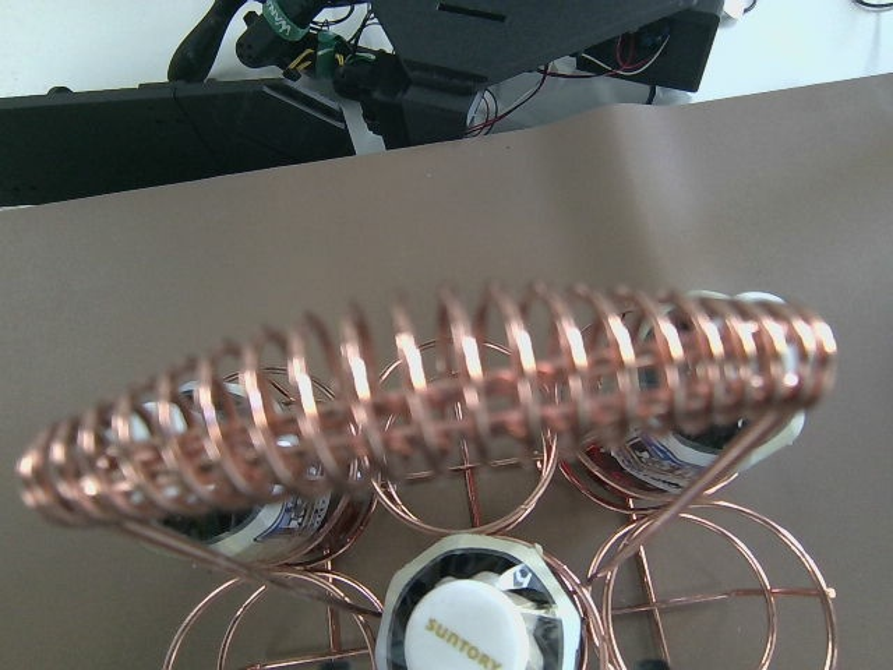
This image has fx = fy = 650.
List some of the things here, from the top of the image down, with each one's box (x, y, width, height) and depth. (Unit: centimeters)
- bottle with white cap: [610, 290, 195, 203]; 22.2 cm
- bottle with white cap: [162, 381, 212, 184]; 24.0 cm
- bottle with white cap: [375, 535, 207, 135]; 16.1 cm

